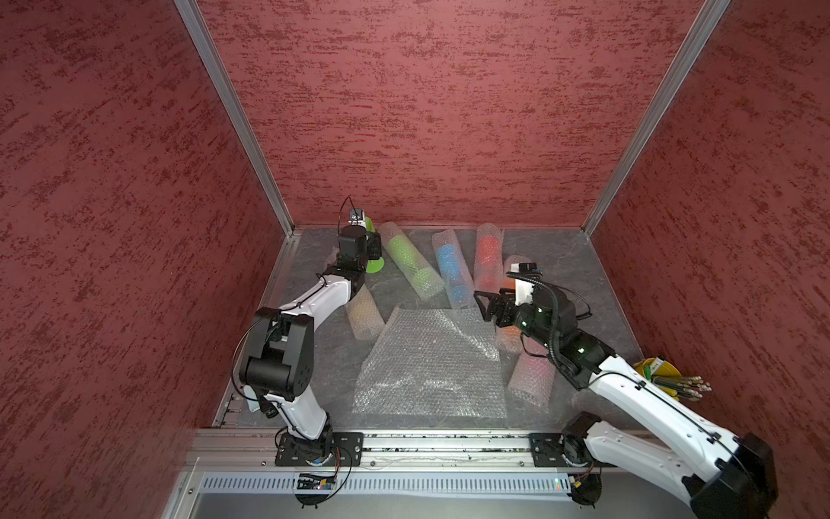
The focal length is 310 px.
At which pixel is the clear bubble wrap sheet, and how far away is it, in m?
(419, 354), 0.906 m
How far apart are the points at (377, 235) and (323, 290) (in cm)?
29.2
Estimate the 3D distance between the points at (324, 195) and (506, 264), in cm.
69.7
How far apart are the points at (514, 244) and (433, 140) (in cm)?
49.3
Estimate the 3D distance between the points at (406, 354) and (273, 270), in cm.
61.7
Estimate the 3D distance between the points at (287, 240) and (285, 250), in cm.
5.7
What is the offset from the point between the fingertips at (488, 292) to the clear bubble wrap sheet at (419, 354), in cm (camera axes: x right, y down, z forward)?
-17.1, 19.5, 13.7
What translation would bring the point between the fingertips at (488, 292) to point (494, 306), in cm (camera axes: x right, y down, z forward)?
-0.8, 2.1, -9.6
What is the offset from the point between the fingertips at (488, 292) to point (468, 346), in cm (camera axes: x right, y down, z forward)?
-2.7, 17.9, 15.8
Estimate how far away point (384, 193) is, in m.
1.13
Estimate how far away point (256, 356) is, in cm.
48.2
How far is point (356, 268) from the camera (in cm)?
73.3
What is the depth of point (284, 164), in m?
1.05
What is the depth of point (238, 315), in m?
0.95
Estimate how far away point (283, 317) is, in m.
0.52
